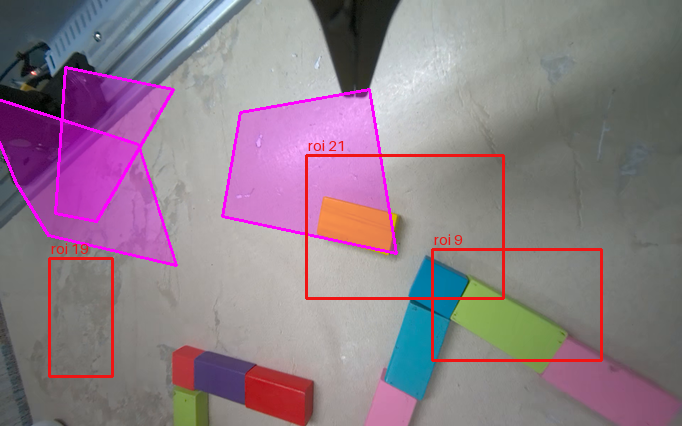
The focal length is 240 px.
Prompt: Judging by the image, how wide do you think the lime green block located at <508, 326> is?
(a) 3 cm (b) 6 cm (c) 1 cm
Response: (a)

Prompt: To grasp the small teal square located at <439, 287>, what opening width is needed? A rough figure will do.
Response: 3 cm

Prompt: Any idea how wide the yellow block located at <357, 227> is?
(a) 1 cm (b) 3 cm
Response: (b)

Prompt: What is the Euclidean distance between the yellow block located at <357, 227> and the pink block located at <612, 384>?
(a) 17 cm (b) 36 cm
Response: (a)

